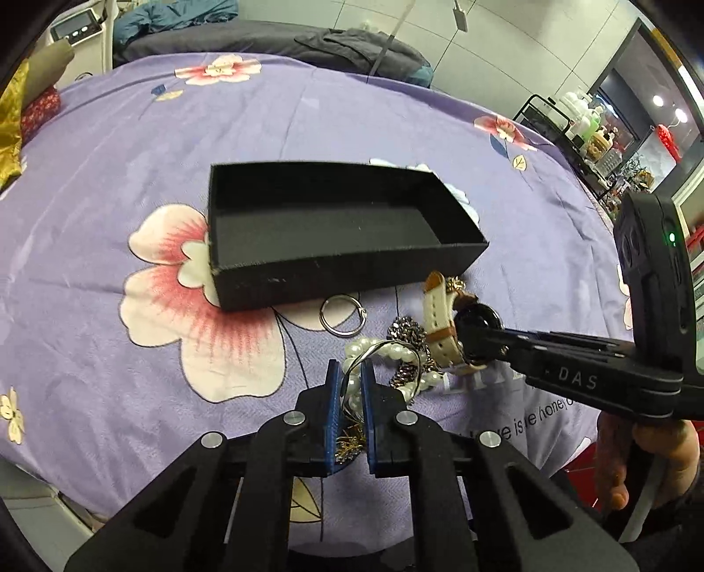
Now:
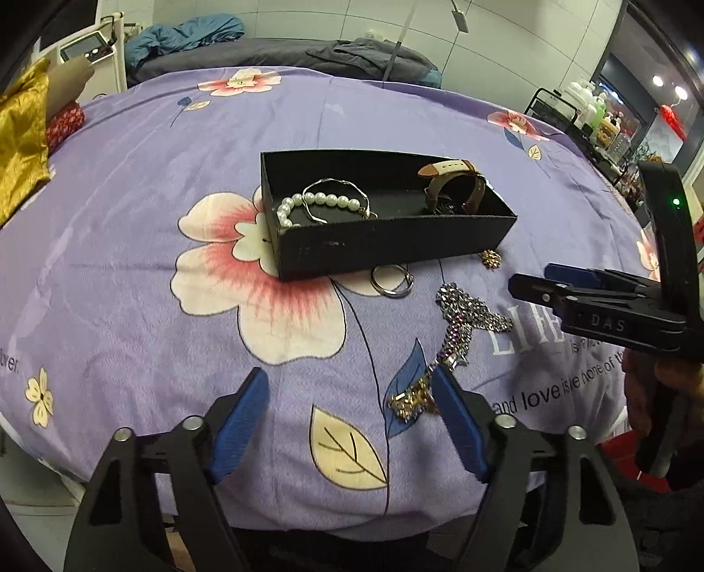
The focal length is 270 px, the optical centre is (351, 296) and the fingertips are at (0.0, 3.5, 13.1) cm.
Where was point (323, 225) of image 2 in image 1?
[259, 265]
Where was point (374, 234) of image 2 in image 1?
[319, 269]
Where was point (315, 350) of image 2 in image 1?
[253, 389]
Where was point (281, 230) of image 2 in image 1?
[215, 270]
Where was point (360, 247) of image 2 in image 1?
[304, 281]
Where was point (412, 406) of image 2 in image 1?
[349, 450]
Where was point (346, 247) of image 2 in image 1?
[287, 283]
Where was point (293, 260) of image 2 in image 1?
[232, 295]
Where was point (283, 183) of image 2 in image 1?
[231, 201]
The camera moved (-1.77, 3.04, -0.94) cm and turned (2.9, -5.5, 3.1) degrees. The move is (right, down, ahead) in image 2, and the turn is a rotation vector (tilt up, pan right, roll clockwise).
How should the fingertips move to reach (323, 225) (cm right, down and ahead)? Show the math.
Same point in image 1: (259, 265)
Lens distortion: small
Without the rotation = (259, 265) rotated by (-2.9, 5.5, -3.1) degrees = (286, 284)
Disparity in y = 284 − 225 = 59 px
Pixels from centre = 284 − 296 = -12 px
Depth = (focal length × move down − pixels from centre × move ahead) ÷ disparity = (270 × 3.04 − (-12) × (-0.94)) ÷ 59 = (820.8 − 11.28) ÷ 59 = 809.52 ÷ 59 = 13.7 cm
Right of the camera = (x − centre x) × depth ÷ focal length = (323 − 351) × 13.7 ÷ 270 = -1.4 cm
Down from the camera = (y − centre y) × depth ÷ focal length = (225 − 296) × 13.7 ÷ 270 = -3.6 cm
Offset = (right, down, depth) − fingertips = (-1.4, -3.6, 13.7) − (0.0, 3.5, 13.1) = (-1.4, -7.1, 0.6) cm
Would the fingertips close on that exact spot? no
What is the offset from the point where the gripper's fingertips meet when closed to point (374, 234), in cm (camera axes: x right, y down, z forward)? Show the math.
Same point in image 1: (319, 269)
Lens distortion: small
Without the rotation = (319, 269) rotated by (-2.9, 5.5, -3.1) degrees = (344, 284)
Disparity in y = 284 − 234 = 50 px
Pixels from centre = 284 − 296 = -12 px
Depth = (focal length × move down − pixels from centre × move ahead) ÷ disparity = (270 × 3.04 − (-12) × (-0.94)) ÷ 50 = (820.8 − 11.28) ÷ 50 = 809.52 ÷ 50 = 16.2 cm
Right of the camera = (x − centre x) × depth ÷ focal length = (374 − 351) × 16.2 ÷ 270 = 1.4 cm
Down from the camera = (y − centre y) × depth ÷ focal length = (234 − 296) × 16.2 ÷ 270 = -3.7 cm
Offset = (right, down, depth) − fingertips = (1.4, -3.7, 16.2) − (0.0, 3.5, 13.1) = (1.4, -7.2, 3.1) cm
Would the fingertips close on that exact spot? no
